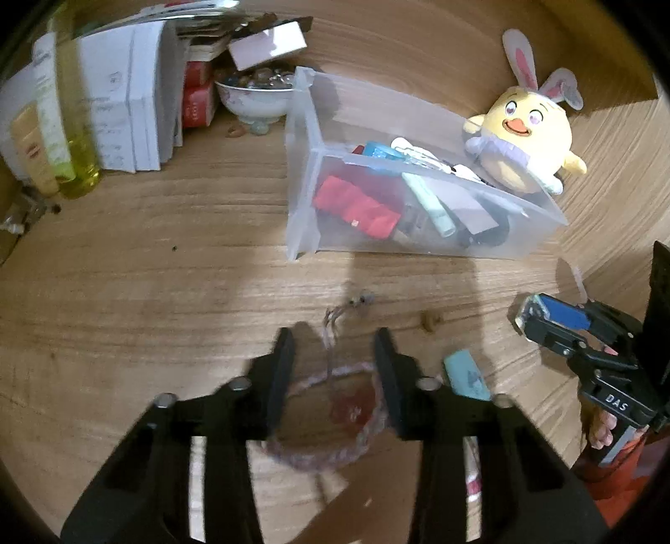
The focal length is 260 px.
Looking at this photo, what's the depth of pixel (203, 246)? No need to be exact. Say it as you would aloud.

One hundred forty-eight millimetres

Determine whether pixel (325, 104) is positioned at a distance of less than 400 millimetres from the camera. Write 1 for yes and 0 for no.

1

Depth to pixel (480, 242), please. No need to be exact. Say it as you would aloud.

One hundred eighty-seven millimetres

